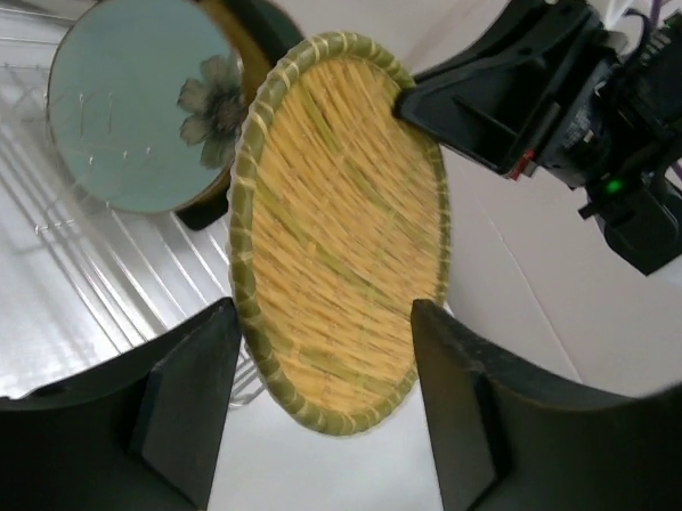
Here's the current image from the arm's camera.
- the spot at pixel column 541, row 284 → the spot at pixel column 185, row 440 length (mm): 837
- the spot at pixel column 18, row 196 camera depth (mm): 389
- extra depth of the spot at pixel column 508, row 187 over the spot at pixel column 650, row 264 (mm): 529
